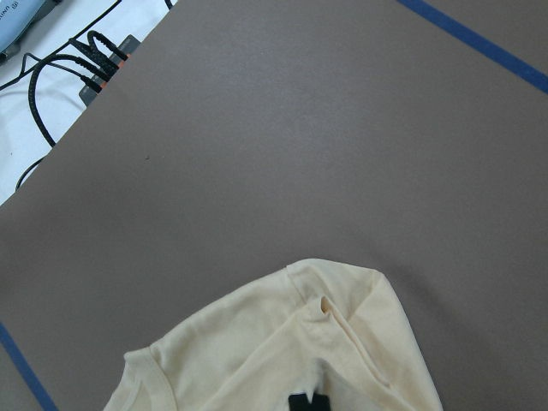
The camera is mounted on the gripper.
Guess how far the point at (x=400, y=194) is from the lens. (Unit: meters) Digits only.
0.262
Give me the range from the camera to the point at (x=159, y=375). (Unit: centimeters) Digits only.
27.4
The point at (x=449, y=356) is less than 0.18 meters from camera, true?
No.
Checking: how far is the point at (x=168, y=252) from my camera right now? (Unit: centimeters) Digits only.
29.7
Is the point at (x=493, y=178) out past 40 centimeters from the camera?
No.
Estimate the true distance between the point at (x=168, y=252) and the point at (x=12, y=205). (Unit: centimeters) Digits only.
15.9
